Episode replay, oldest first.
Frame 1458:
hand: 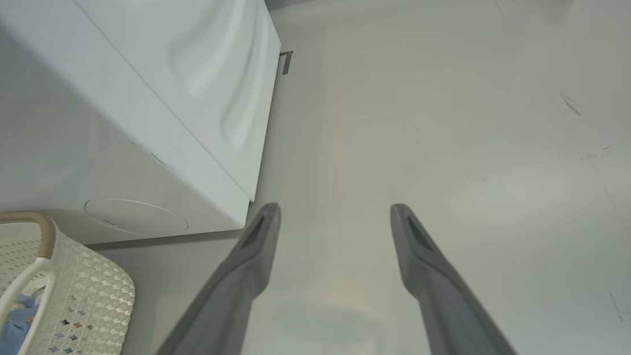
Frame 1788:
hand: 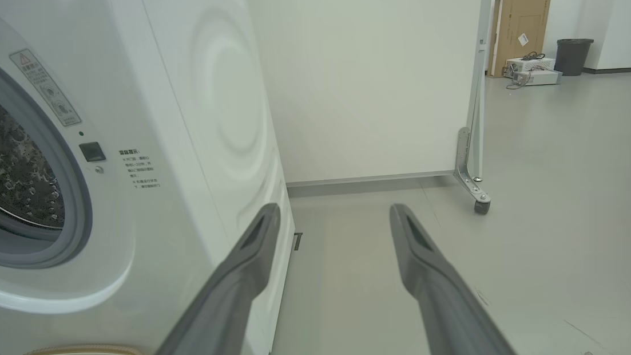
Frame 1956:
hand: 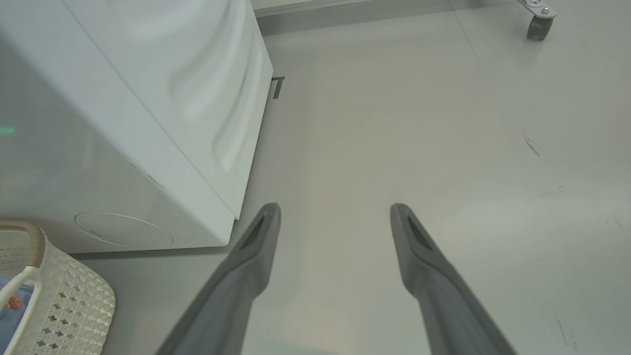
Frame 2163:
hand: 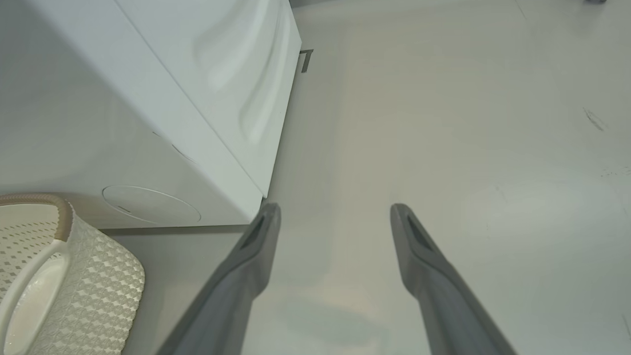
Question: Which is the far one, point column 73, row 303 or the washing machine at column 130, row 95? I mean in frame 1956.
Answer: point column 73, row 303

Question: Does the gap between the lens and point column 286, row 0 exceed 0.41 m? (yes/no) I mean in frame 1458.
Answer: Yes

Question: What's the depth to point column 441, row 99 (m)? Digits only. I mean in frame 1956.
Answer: 0.552

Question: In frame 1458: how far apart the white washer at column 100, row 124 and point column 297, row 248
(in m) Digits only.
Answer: 0.241

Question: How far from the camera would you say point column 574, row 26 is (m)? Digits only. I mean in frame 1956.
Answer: 0.634

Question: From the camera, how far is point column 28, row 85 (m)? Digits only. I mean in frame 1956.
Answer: 0.188

